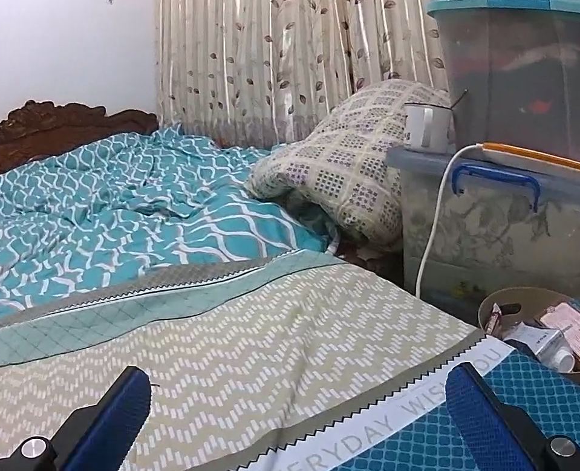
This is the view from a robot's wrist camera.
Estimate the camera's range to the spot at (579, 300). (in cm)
43.1 centimeters
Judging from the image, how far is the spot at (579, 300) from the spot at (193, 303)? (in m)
0.598 meters
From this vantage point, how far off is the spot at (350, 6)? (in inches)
48.8 inches
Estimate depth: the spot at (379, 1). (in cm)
116.9 centimeters
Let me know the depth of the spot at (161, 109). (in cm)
235.6 centimeters
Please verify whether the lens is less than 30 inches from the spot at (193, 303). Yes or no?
yes
